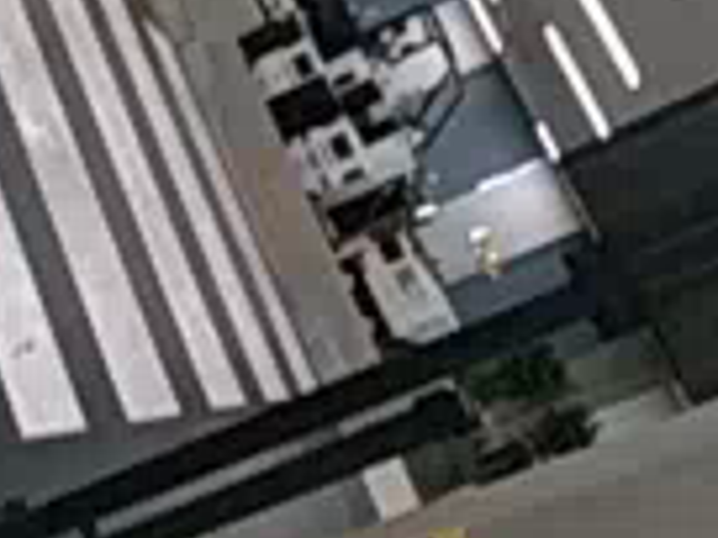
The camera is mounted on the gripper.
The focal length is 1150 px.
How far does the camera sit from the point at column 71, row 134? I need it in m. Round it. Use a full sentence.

The distance from the camera to the point at column 71, row 134 is 3.82 meters.

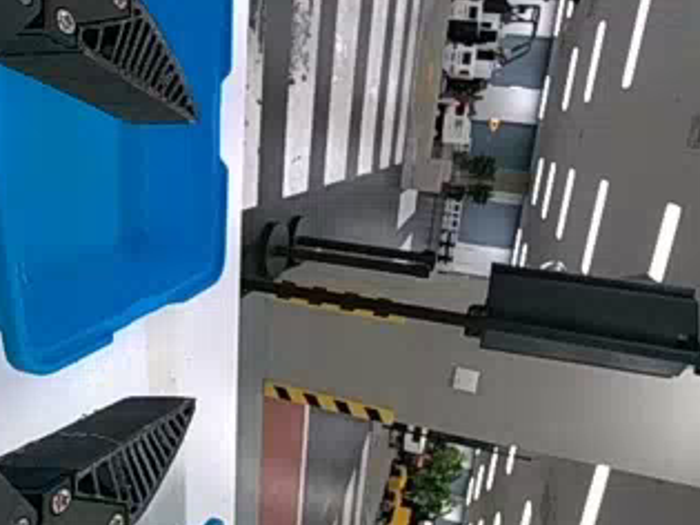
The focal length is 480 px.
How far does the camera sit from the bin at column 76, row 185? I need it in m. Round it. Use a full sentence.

The distance from the camera to the bin at column 76, row 185 is 0.41 meters.

